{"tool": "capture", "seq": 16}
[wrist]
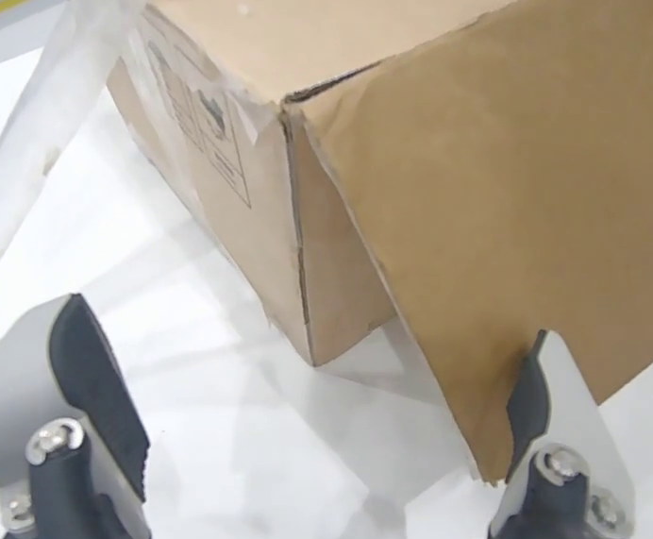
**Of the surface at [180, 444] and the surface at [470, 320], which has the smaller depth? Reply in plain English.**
Of the surface at [180, 444] and the surface at [470, 320], the one in front from the camera's view is the surface at [470, 320].

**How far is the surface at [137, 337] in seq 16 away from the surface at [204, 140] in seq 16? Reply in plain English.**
The surface at [137, 337] in seq 16 and the surface at [204, 140] in seq 16 are 135 millimeters apart.

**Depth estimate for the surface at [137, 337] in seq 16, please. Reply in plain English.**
Along the camera's viewing axis, the surface at [137, 337] in seq 16 is 254 millimeters out.

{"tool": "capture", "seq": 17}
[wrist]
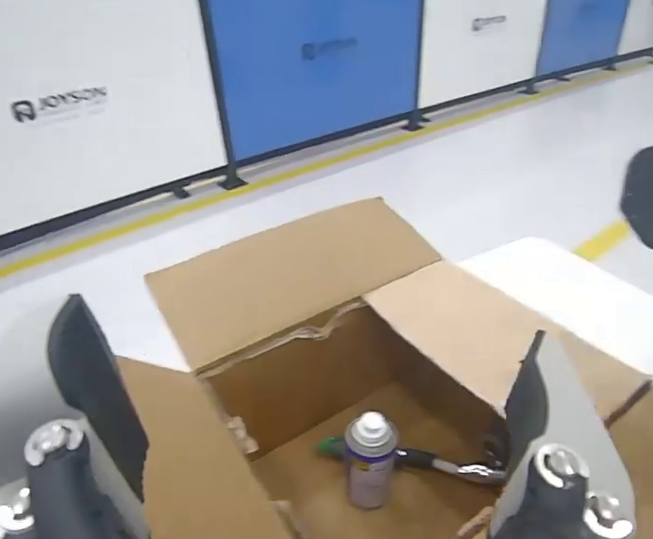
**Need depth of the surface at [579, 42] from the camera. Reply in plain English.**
The photo places the surface at [579, 42] at a depth of 3922 millimeters.

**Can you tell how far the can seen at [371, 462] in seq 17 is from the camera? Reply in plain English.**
Relative to the camera, the can seen at [371, 462] in seq 17 sits at a depth of 380 millimeters.

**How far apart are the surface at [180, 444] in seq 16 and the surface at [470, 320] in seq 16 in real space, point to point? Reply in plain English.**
The surface at [180, 444] in seq 16 and the surface at [470, 320] in seq 16 are 161 millimeters apart.

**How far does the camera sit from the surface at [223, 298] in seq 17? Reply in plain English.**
By my estimate, the surface at [223, 298] in seq 17 is 433 millimeters from the camera.

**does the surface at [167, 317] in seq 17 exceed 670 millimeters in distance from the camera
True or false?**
false

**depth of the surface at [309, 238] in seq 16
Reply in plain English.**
The depth at the surface at [309, 238] in seq 16 is 152 millimeters.

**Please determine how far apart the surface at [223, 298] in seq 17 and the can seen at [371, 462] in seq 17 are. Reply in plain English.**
The actual distance between the surface at [223, 298] in seq 17 and the can seen at [371, 462] in seq 17 is close to 204 millimeters.

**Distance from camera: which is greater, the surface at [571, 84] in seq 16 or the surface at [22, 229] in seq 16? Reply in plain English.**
Comparing how far the surface at [571, 84] in seq 16 and the surface at [22, 229] in seq 16 are from the camera, the farther is the surface at [22, 229] in seq 16.

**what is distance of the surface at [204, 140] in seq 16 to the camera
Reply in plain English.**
The depth of the surface at [204, 140] in seq 16 is 174 millimeters.

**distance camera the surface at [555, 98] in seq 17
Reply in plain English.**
The surface at [555, 98] in seq 17 is at a depth of 3712 millimeters.

